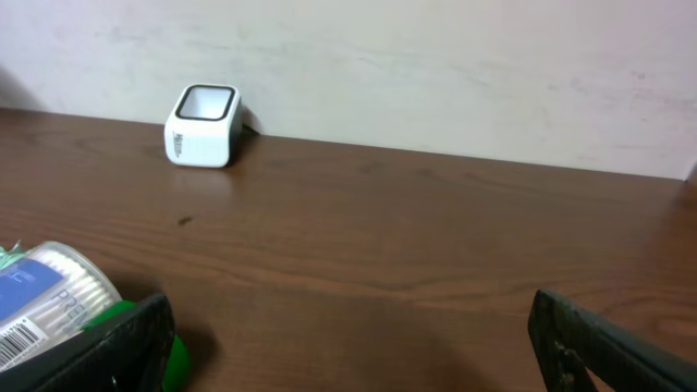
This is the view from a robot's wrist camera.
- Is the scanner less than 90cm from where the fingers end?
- Yep
